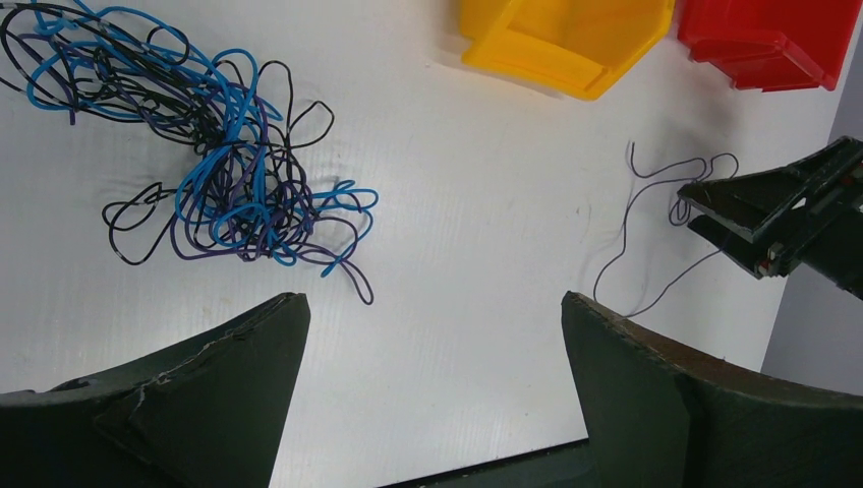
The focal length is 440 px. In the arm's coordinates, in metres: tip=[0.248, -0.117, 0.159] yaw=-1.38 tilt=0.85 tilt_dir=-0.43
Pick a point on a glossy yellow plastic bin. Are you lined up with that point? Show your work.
Glossy yellow plastic bin: pixel (556, 29)
Going straight down, the gripper lands at: (310, 239)
Offset right in the picture ≈ 0.191 m
Offset up in the picture ≈ 0.139 m
Picture right, in the arm's axes = (cos(yaw), sin(yaw)) = (cos(-1.38), sin(-1.38)) = (0.190, -0.982)
Picture up, in the arm's axes = (-sin(yaw), cos(yaw)) = (0.982, 0.190)
Move = offset right × picture right + offset up × picture up = 0.191 × (0.190, -0.982) + 0.139 × (0.982, 0.190) = (0.173, -0.161) m
Target = tip + move = (0.248, -0.117) + (0.173, -0.161) = (0.421, -0.278) m
Length of the move = √(0.173² + (-0.161)²) = 0.236 m
Lined up (within 0.02 m)? 0.236 ≥ 0.02, so no
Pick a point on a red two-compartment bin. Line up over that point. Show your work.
Red two-compartment bin: pixel (774, 41)
Going straight down, the gripper lands at: (310, 239)
Offset right in the picture ≈ 0.360 m
Offset up in the picture ≈ 0.138 m
Picture right, in the arm's axes = (cos(yaw), sin(yaw)) = (cos(-1.38), sin(-1.38)) = (0.190, -0.982)
Picture up, in the arm's axes = (-sin(yaw), cos(yaw)) = (0.982, 0.190)
Move = offset right × picture right + offset up × picture up = 0.360 × (0.190, -0.982) + 0.138 × (0.982, 0.190) = (0.204, -0.327) m
Target = tip + move = (0.248, -0.117) + (0.204, -0.327) = (0.452, -0.444) m
Length of the move = √(0.204² + (-0.327)²) = 0.385 m
Lined up already (within 0.02 m)? 0.385 ≥ 0.02, so no
